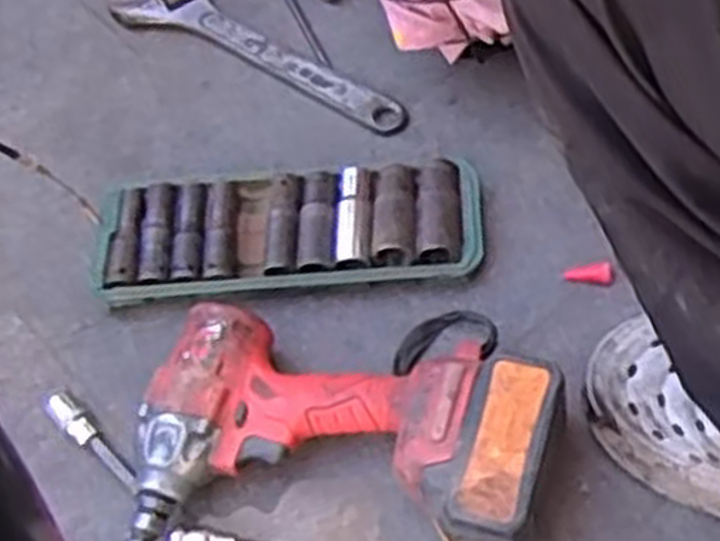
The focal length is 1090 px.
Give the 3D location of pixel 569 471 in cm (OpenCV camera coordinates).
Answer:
(13.2, 12.7, 67.8)

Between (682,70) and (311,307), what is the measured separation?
480mm

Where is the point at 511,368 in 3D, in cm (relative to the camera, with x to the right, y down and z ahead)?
(8.9, 5.8, 63.9)

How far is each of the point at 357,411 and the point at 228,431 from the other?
0.08 metres

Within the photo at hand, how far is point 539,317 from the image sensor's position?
734 mm

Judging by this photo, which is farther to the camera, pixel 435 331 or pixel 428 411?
pixel 435 331

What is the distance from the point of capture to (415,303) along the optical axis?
0.75 m

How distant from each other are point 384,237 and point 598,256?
15.2 cm

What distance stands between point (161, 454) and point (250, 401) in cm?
6.1

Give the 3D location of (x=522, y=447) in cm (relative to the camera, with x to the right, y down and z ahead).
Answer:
(9.3, 10.1, 61.5)

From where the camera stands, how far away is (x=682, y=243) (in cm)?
36.9

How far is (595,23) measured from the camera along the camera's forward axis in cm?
31.5

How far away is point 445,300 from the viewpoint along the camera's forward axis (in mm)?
747

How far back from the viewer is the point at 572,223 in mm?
772

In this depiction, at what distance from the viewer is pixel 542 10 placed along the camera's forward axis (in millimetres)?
330

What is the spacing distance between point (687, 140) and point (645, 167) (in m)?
0.02

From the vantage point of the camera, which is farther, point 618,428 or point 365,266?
point 365,266

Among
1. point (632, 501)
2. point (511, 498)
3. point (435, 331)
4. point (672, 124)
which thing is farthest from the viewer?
point (435, 331)

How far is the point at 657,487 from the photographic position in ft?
2.15

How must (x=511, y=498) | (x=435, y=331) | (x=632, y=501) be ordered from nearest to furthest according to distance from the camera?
1. (x=511, y=498)
2. (x=632, y=501)
3. (x=435, y=331)

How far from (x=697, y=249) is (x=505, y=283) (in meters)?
0.38

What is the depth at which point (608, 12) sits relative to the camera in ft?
1.01
